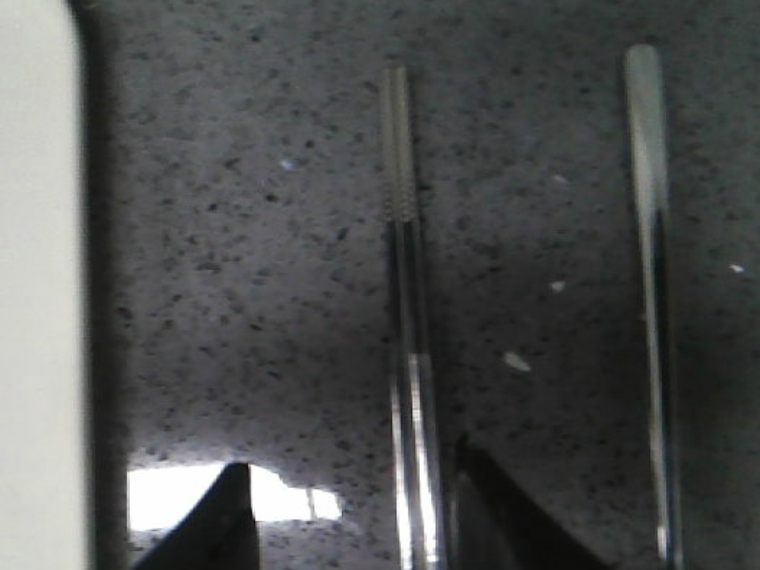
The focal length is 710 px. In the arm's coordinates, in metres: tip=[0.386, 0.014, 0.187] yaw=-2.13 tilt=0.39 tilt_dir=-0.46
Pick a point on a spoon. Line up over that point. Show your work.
Spoon: at (642, 62)
Spot straight below the gripper: (368, 440)
Error right in the image: about 0.072 m
Error up in the image: about 0.097 m
Image right, in the arm's axes = (cos(yaw), sin(yaw)) = (cos(-2.13), sin(-2.13)) = (-0.531, -0.848)
Image up, in the arm's axes = (-sin(yaw), cos(yaw)) = (0.848, -0.531)
Move = error right * image right + error up * image up = 0.072 * (-0.531, -0.848) + 0.097 * (0.848, -0.531) = (0.044, -0.113) m
Goal = tip + move = (0.386, 0.014) + (0.044, -0.113) = (0.430, -0.099) m
Distance to move = sqrt(0.044^2 + (-0.113)^2) = 0.121 m
Lined up before the move (within 0.02 m)? 0.121 >= 0.02, so no
